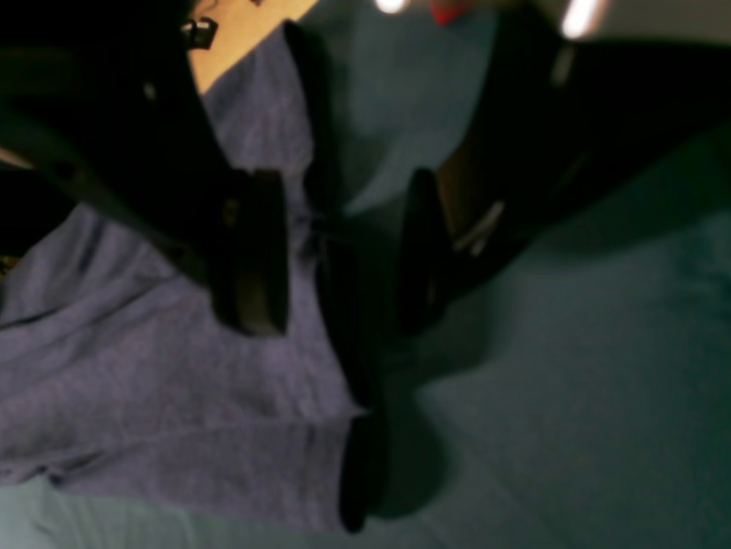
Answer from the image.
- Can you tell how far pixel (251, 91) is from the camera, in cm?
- 20.1 cm
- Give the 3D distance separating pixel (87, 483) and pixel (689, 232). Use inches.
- 11.4 in
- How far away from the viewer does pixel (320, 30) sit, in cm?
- 19.3 cm
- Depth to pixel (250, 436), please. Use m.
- 0.160 m
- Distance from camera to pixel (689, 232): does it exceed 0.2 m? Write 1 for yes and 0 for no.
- 0
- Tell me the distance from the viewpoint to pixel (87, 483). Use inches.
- 8.7 in
